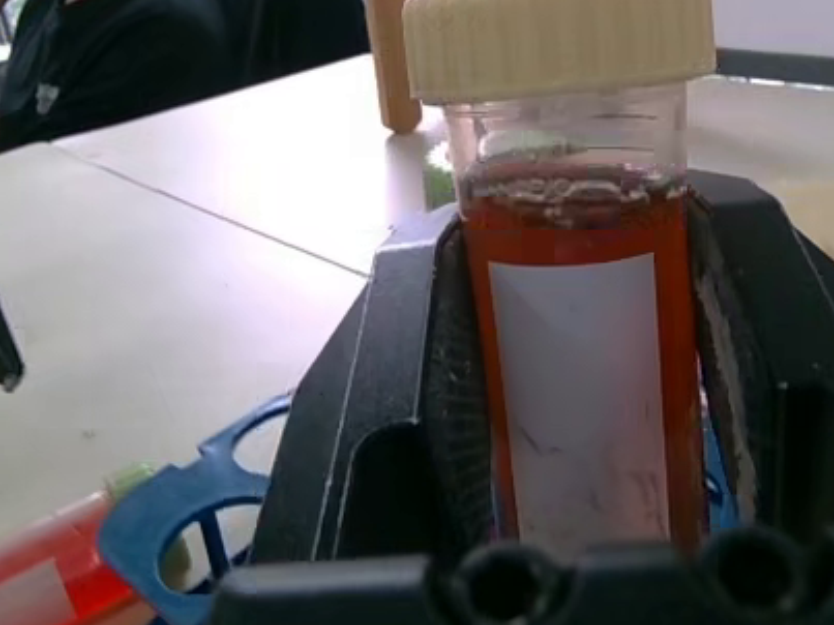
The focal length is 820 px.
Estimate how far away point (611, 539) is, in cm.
9.0
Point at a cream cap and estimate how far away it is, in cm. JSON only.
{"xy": [615, 25], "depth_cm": 7.6}
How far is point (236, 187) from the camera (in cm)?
50.9
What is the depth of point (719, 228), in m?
0.081
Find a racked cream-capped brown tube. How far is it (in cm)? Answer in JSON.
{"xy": [559, 71], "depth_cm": 7.7}
